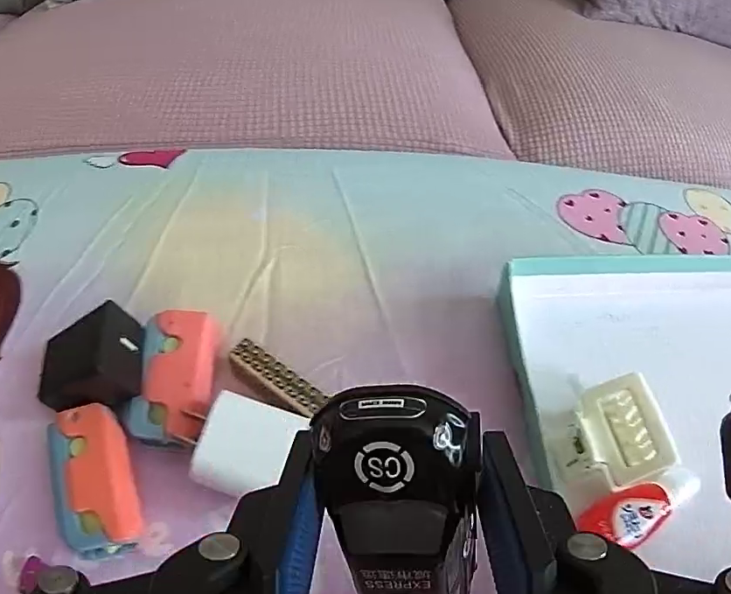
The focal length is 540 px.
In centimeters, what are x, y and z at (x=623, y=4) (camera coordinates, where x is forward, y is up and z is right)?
(64.8, 44.0, 37.6)

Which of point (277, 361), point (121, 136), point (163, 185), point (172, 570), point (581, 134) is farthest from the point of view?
point (581, 134)

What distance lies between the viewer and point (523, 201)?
36.0 centimetres

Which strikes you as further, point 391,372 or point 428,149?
point 428,149

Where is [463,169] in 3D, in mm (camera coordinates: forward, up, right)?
(381, 94, 71)

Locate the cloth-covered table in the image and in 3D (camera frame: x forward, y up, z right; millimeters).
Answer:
(241,251), at (314, 27, -74)

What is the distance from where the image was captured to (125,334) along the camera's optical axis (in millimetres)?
240

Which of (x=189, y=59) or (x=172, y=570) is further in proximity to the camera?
(x=189, y=59)

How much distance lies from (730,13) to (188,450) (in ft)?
3.181

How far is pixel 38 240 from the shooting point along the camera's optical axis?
12.31 inches

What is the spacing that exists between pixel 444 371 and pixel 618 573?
8.04 inches

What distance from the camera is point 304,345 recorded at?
277 millimetres

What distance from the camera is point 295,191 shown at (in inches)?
13.87

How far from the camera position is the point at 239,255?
312 mm

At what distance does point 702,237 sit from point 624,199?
6.8cm

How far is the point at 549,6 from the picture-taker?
26.94 inches

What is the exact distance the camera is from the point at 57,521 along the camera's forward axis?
0.676 ft

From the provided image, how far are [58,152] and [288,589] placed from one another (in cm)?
45.2
